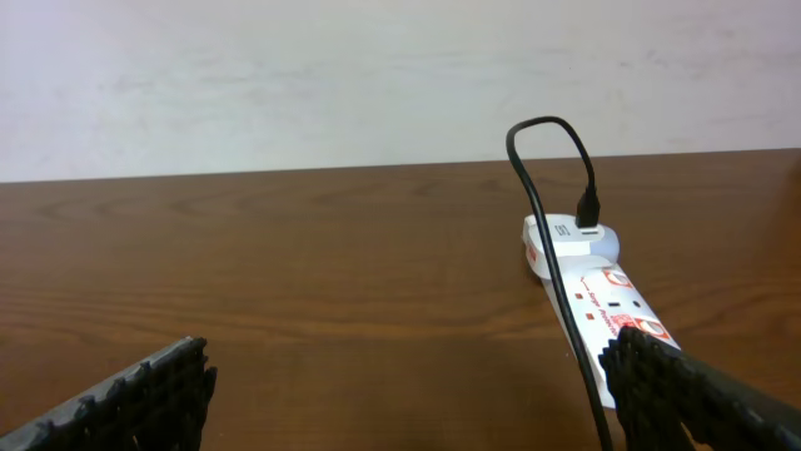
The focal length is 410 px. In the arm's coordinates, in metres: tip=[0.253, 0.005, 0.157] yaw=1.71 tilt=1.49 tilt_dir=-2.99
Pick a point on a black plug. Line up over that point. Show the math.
Black plug: at (588, 211)
Going straight down, the gripper lands: below the picture
Gap right in the picture ≈ 0.149 m
Gap up in the picture ≈ 0.229 m
Picture right, in the arm's axes = (cos(yaw), sin(yaw)) = (cos(1.71), sin(1.71)) = (-0.139, 0.990)
Picture up, in the arm's axes = (-sin(yaw), cos(yaw)) = (-0.990, -0.139)
Move = gap right * picture right + gap up * picture up = 0.149 * (-0.139, 0.990) + 0.229 * (-0.990, -0.139) = (-0.247, 0.116) m
New position = tip + move = (0.253, 0.005) + (-0.247, 0.116) = (0.006, 0.121) m
Length of the move = sqrt((-0.247)^2 + 0.116^2) = 0.273 m
Lined up to begin with (within 0.02 m)? 0.273 >= 0.02, so no
